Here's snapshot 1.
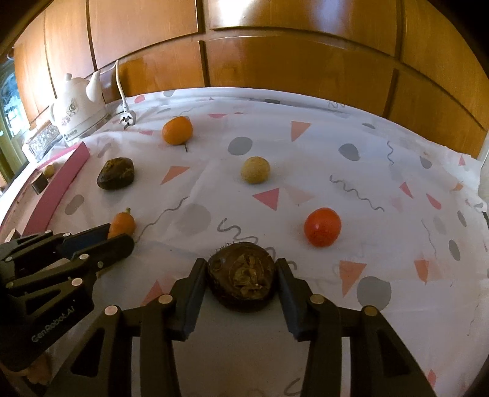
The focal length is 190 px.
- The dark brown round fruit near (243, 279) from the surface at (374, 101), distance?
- 39.7 cm
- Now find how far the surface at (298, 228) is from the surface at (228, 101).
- 28.3 cm
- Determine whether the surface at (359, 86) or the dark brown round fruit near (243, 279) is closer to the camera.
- the dark brown round fruit near (243, 279)
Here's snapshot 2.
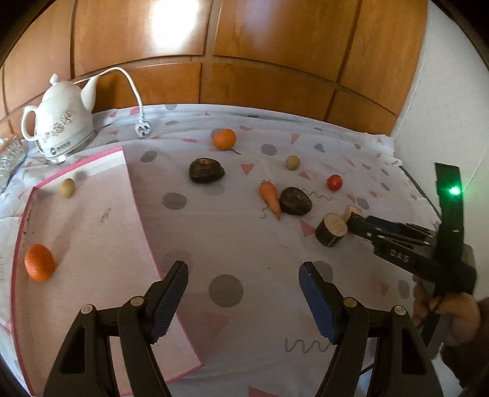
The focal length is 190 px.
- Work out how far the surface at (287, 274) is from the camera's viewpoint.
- 17.4 cm
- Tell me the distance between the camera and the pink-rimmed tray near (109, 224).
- 17.2 cm
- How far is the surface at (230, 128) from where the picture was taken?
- 37.7 cm
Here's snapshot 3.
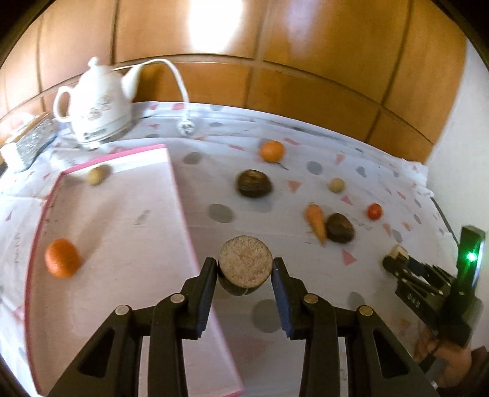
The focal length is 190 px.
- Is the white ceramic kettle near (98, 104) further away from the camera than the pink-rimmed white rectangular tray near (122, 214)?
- yes
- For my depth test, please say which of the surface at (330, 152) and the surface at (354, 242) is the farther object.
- the surface at (330, 152)
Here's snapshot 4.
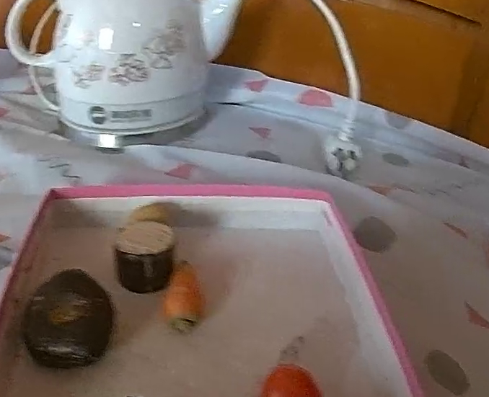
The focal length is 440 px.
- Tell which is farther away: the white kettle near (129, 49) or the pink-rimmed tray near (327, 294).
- the white kettle
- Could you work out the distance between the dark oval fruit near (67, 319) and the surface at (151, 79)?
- 23.8 cm
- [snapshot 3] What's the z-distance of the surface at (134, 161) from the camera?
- 23.5 cm
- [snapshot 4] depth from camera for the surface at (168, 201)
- 28.2 cm
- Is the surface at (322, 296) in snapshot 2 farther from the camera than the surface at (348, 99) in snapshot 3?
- no
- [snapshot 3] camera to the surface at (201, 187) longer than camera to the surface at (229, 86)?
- no
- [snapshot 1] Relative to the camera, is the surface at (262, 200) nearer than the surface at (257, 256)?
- no
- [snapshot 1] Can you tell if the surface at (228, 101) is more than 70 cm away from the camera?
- no
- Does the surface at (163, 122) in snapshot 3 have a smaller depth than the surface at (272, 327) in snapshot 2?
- no
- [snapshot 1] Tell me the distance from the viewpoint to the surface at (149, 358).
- 4.2 cm
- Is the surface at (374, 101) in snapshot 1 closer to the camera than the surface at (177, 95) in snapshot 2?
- yes
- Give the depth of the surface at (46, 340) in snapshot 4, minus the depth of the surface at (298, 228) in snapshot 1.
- 3.4 cm
